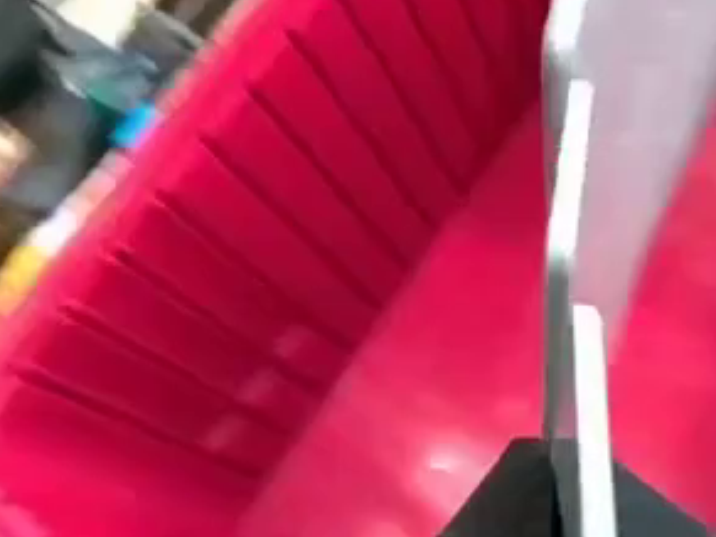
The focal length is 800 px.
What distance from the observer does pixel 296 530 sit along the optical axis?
37.5cm

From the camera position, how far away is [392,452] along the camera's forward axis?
374mm

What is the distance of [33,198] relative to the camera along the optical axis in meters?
0.627

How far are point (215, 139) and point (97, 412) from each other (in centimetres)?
11.2

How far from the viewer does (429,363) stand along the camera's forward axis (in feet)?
1.271

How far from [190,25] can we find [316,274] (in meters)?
0.411

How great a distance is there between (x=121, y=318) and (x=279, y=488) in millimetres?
126

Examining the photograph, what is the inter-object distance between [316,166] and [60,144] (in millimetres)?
347

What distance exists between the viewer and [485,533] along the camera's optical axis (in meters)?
0.074

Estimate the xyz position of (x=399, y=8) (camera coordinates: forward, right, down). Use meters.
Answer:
(0.346, 0.019, -0.108)

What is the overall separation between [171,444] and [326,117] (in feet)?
0.496

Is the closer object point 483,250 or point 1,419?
point 1,419

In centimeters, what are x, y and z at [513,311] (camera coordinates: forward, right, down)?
(38.2, 7.6, 2.1)

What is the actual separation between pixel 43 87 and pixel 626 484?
630 millimetres

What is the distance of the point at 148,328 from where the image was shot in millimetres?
321

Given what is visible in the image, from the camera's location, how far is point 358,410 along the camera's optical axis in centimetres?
39.1

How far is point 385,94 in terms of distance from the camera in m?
0.358

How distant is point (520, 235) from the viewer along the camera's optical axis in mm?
398

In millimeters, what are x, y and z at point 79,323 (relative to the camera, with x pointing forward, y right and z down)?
(301, -97, 21)
